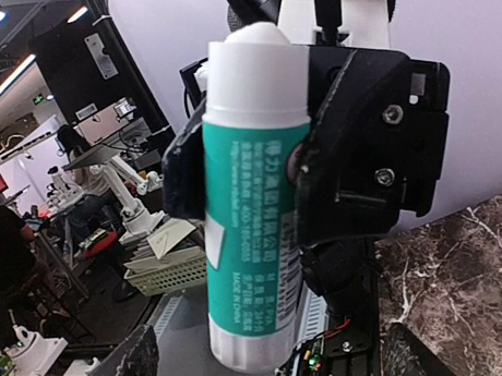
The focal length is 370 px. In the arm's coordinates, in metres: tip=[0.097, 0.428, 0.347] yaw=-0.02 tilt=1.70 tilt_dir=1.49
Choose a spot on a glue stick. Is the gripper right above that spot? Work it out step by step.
Glue stick: pixel (255, 118)
Where the gripper would land: (270, 344)
Offset right in the picture ≈ 0.024 m (as if seen from straight overhead; perspective puts the point's pixel left of the landing spot)
Offset up in the picture ≈ -0.006 m (as if seen from straight overhead; perspective puts the point's pixel above the landing spot)
Picture right, in the arm's axes = (cos(yaw), sin(yaw)) = (cos(-0.02), sin(-0.02)) = (1.000, -0.020)
Picture up, in the arm's axes = (-sin(yaw), cos(yaw)) = (0.020, 1.000)
Move = offset right × picture right + offset up × picture up = 0.024 × (1.000, -0.020) + (-0.006) × (0.020, 1.000) = (0.024, -0.006) m
Goal = tip + move = (0.097, 0.428) + (0.024, -0.006) = (0.121, 0.422) m
Length of the move = √(0.024² + (-0.006)²) = 0.025 m
Lined up (within 0.02 m)? 0.025 ≥ 0.02, so no
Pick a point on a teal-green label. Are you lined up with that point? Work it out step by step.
Teal-green label: pixel (253, 268)
Where the gripper would land: (270, 344)
Offset right in the picture ≈ 0.010 m (as if seen from straight overhead; perspective puts the point's pixel left of the landing spot)
Offset up in the picture ≈ -0.007 m (as if seen from straight overhead; perspective puts the point's pixel above the landing spot)
Picture right, in the arm's axes = (cos(yaw), sin(yaw)) = (cos(-0.02), sin(-0.02)) = (1.000, -0.020)
Picture up, in the arm's axes = (-sin(yaw), cos(yaw)) = (0.020, 1.000)
Move = offset right × picture right + offset up × picture up = 0.010 × (1.000, -0.020) + (-0.007) × (0.020, 1.000) = (0.010, -0.007) m
Goal = tip + move = (0.097, 0.428) + (0.010, -0.007) = (0.107, 0.421) m
Length of the move = √(0.010² + (-0.007)²) = 0.012 m
Lined up (within 0.02 m)? 0.012 < 0.02, so yes
